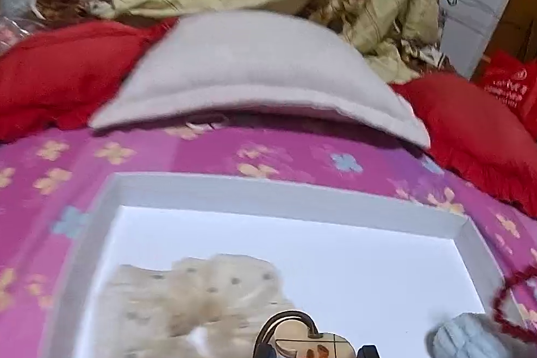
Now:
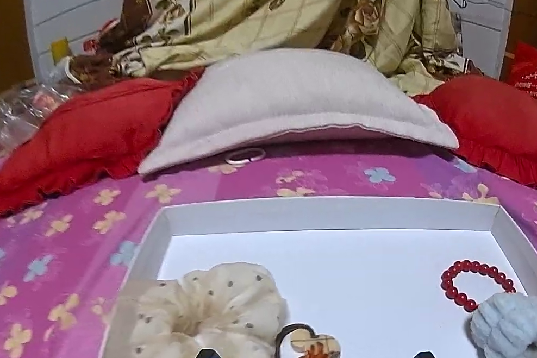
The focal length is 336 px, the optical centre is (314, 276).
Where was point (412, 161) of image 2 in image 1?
[380, 152]
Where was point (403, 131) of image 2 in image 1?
[378, 122]
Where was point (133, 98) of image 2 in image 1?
[97, 42]
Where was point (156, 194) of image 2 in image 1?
[107, 154]
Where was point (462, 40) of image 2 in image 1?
[443, 35]
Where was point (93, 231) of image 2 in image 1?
[34, 191]
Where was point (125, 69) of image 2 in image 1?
[92, 9]
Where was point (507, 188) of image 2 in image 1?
[471, 196]
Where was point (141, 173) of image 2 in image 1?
[93, 127]
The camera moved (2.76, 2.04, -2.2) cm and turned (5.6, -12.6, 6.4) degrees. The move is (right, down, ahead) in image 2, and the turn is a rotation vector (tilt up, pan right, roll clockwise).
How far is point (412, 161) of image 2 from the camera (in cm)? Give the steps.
In image 1: (380, 152)
Lens distortion: too large to triangulate
Estimated depth ≈ 42.7 cm
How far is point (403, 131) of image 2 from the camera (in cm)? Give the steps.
In image 1: (378, 122)
Lens distortion: too large to triangulate
Estimated depth ≈ 39.9 cm
